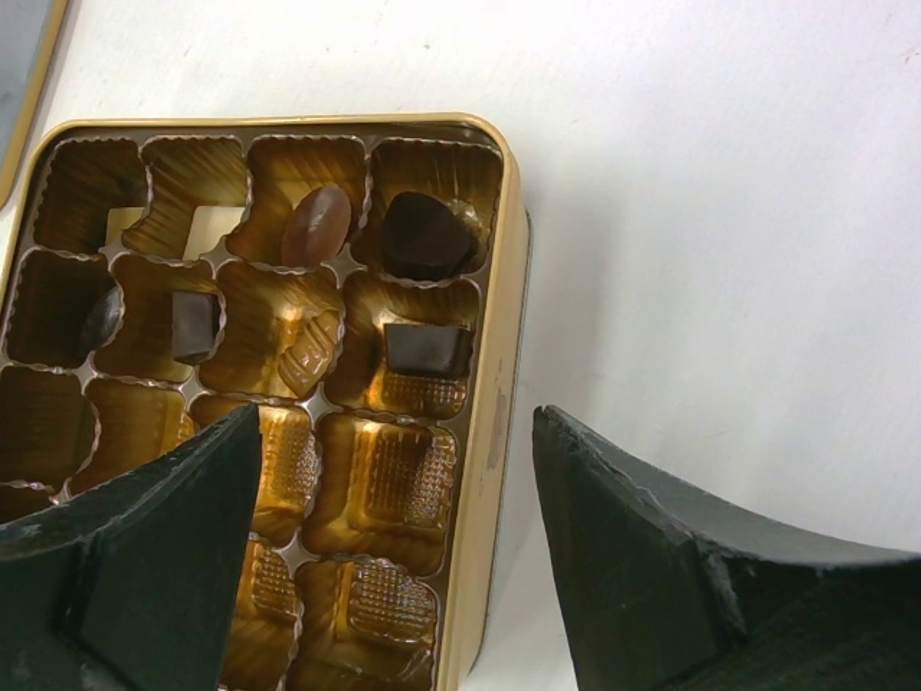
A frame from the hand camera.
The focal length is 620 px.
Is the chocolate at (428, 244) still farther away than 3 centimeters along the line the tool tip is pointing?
yes

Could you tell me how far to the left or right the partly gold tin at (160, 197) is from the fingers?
The TCP must translate sideways to align with the partly gold tin, by 8.6 centimeters left.

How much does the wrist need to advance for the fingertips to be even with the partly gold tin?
Ignoring sideways offset, the partly gold tin is ahead of the fingertips along the gripper's pointing direction by 10.3 centimeters.

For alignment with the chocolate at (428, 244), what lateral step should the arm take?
Lining my fingers up with the chocolate at (428, 244) takes a sideways move of 1.0 centimeters right.

